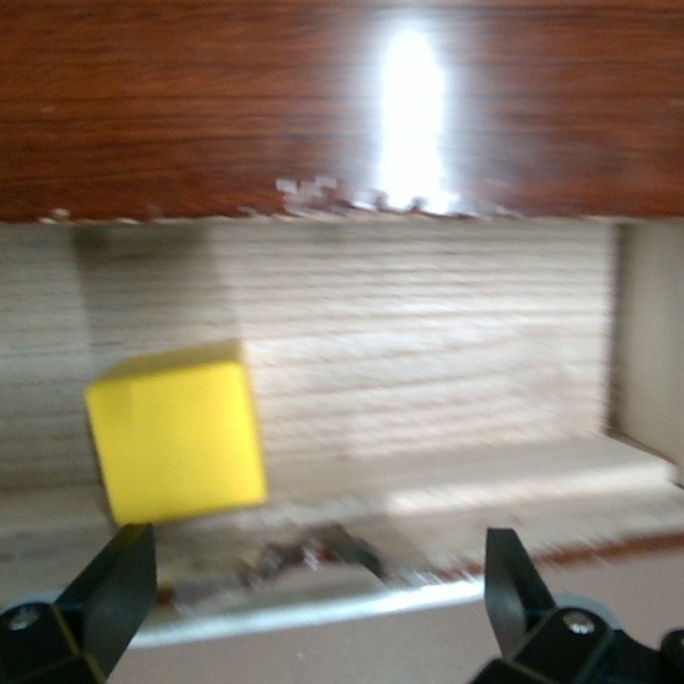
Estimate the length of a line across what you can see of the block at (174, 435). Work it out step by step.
True span ≈ 5.1 cm
Endpoints: (95, 450), (257, 420)
Apparent span = √((257 - 95)² + (450 - 420)²) = 165 px
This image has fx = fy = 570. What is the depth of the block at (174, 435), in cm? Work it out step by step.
Distance = focal length · true span / apparent span = 570 · 5.1 / 165 = 17.6 cm
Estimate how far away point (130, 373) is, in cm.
18.6
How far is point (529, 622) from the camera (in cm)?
11.3
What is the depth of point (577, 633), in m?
0.101
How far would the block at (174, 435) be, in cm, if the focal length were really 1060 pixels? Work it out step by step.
Distance = focal length · true span / apparent span = 1060 · 5.1 / 165 = 32.8 cm
